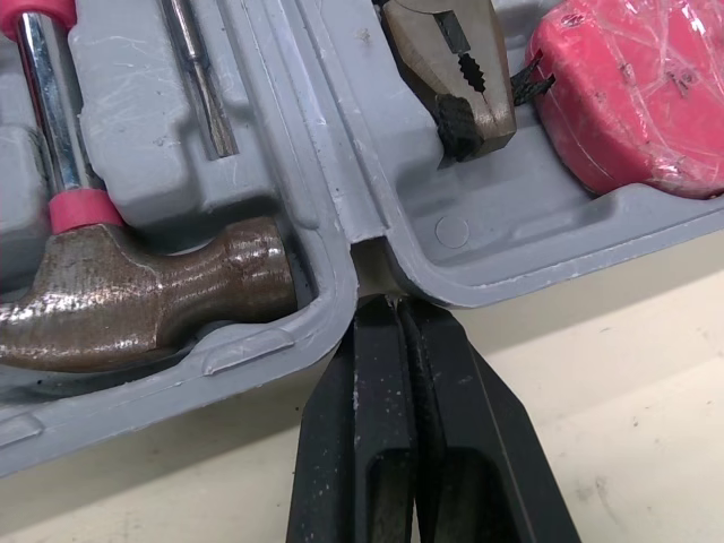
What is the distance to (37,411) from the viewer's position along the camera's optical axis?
75 millimetres

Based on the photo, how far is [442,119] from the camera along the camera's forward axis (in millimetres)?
101

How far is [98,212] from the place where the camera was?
0.09 meters

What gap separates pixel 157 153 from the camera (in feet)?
0.30

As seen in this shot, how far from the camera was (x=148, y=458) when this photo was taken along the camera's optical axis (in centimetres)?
9.0

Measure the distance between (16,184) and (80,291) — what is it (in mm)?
28

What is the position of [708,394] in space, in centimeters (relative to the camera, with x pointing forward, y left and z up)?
(9.9, -7.9, -2.7)

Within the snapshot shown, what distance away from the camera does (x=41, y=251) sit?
0.09 metres

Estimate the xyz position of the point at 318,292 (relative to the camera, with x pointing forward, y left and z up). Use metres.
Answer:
(0.082, 0.008, -0.003)

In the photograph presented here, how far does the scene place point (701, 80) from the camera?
10.0 cm

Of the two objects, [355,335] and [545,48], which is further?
[545,48]

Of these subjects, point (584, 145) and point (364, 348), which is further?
point (584, 145)

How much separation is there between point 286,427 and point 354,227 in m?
0.04

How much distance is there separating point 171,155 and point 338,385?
0.193ft

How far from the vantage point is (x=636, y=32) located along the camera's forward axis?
104mm

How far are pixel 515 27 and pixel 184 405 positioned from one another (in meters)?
0.12

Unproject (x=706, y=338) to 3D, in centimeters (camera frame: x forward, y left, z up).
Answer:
(10.2, -8.0, -1.5)

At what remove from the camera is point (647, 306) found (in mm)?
102

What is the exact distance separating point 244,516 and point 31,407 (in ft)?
0.14

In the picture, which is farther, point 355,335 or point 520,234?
point 520,234

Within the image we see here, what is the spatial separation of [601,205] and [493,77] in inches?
1.51
